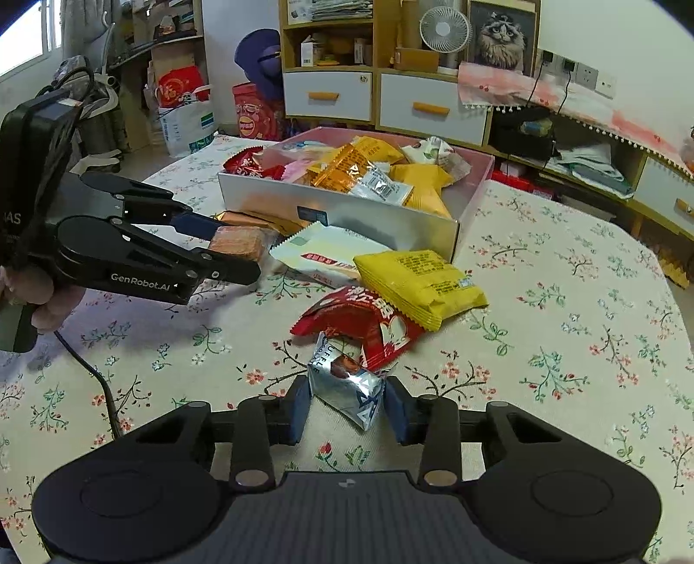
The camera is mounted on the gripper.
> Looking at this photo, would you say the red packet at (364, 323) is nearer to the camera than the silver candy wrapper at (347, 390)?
No.
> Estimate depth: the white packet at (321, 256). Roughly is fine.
236 millimetres.
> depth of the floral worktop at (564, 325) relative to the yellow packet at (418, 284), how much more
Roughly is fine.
36 millimetres.
